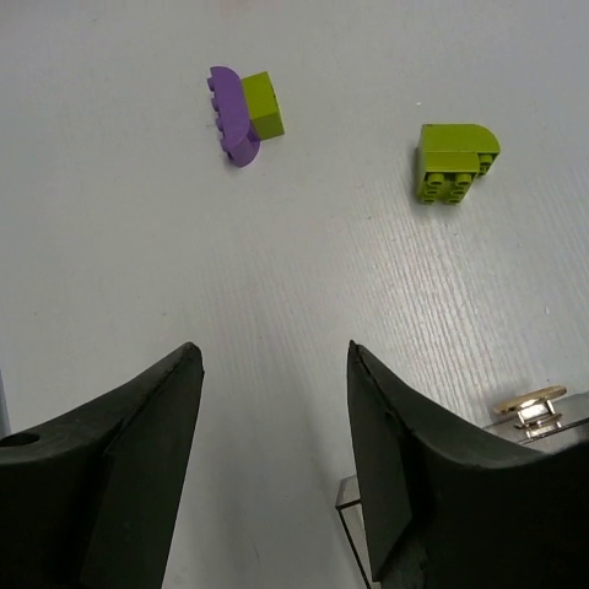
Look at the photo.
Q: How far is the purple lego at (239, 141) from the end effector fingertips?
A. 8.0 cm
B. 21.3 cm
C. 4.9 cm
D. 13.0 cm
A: B
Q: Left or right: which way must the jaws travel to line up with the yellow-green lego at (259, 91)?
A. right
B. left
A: B
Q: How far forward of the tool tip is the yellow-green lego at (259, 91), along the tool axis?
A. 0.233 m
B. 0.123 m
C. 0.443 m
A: A
